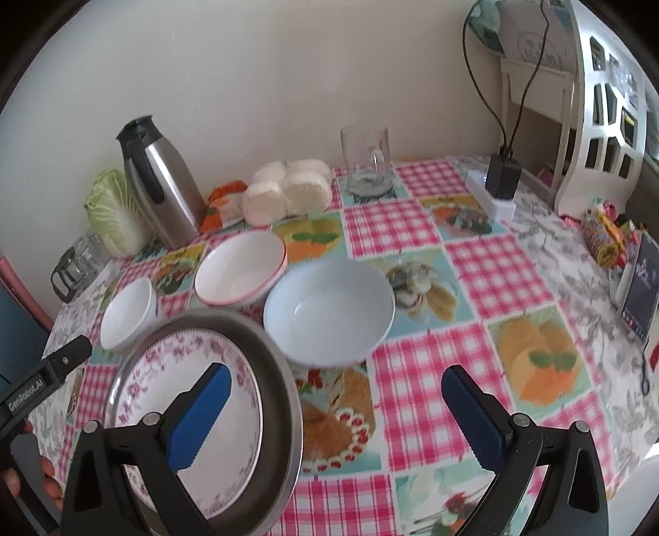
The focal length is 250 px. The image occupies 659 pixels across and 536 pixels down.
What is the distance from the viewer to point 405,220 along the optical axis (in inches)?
13.91

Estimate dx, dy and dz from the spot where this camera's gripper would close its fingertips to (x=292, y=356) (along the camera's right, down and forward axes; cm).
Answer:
(-3.7, 2.0, 8.1)

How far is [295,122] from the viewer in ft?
1.501

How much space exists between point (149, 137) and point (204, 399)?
0.462 meters

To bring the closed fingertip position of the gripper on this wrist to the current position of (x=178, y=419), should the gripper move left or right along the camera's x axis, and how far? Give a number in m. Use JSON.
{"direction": "left", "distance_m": 0.053}

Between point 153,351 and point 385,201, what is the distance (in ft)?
1.317

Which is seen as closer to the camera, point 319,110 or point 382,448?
point 382,448

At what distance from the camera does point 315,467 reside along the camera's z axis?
17.7 cm

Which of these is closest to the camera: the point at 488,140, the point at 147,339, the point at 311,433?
the point at 311,433

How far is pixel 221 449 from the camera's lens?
0.561 ft

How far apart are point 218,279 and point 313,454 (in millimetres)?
220

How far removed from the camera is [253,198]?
362mm

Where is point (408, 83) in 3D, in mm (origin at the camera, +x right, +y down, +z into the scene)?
(163, -450, 396)

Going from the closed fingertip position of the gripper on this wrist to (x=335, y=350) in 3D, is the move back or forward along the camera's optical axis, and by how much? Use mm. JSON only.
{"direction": "forward", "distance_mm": 90}

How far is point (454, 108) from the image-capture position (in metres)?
0.433

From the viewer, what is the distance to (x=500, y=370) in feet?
0.648

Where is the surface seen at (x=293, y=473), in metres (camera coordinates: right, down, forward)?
(-0.026, 0.114, 0.126)

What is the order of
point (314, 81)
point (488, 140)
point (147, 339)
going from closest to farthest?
1. point (147, 339)
2. point (314, 81)
3. point (488, 140)

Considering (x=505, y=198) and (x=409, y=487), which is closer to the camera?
(x=409, y=487)

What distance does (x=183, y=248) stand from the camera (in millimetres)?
428

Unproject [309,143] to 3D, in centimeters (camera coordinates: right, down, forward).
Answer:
(-5.4, -32.8, 49.7)

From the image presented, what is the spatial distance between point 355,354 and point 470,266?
19.2 centimetres

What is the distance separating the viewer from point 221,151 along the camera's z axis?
47.9 cm

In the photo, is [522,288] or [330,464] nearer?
[330,464]

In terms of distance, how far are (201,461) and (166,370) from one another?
0.339 ft

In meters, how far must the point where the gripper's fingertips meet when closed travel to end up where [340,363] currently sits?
0.055

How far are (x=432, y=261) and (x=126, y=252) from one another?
24.15 inches
